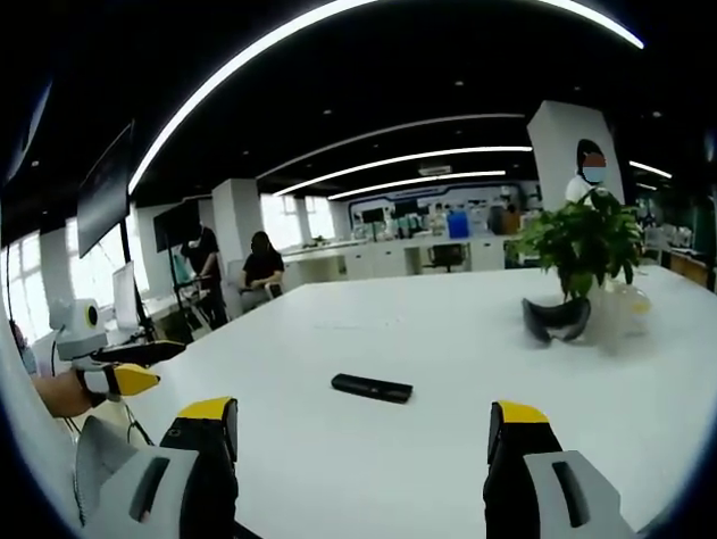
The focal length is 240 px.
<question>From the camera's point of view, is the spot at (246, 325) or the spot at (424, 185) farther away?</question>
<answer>the spot at (424, 185)</answer>
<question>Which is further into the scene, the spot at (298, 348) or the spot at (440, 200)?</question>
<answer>the spot at (440, 200)</answer>
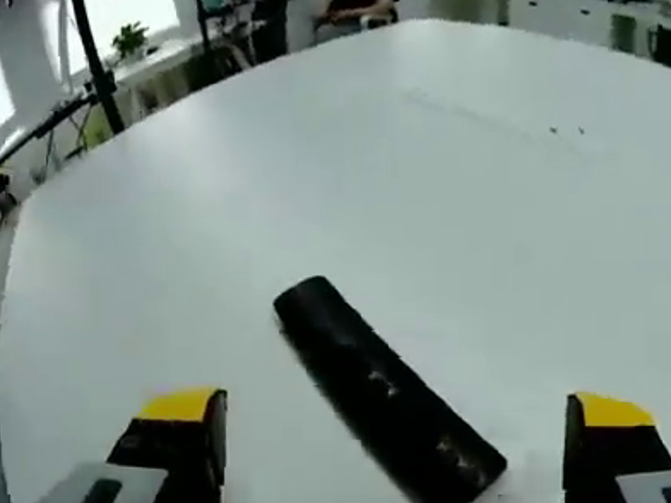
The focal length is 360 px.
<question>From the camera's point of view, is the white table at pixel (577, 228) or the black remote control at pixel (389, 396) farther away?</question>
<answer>the white table</answer>
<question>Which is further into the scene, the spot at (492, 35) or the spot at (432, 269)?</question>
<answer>the spot at (492, 35)</answer>
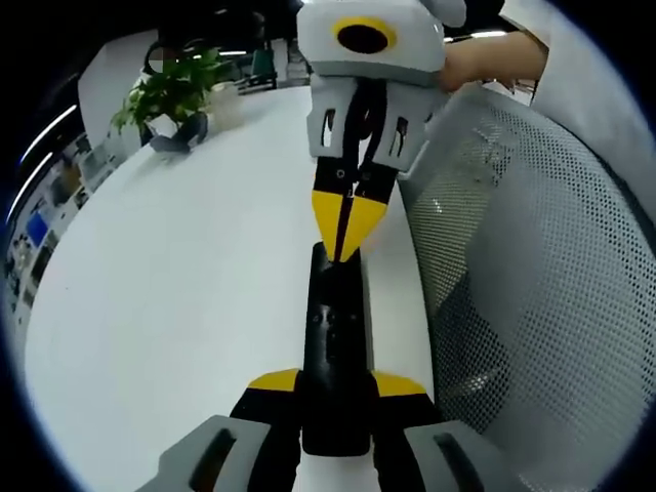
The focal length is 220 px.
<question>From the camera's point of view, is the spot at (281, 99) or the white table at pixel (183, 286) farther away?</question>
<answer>the spot at (281, 99)</answer>
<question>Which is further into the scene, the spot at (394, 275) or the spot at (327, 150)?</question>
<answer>the spot at (394, 275)</answer>
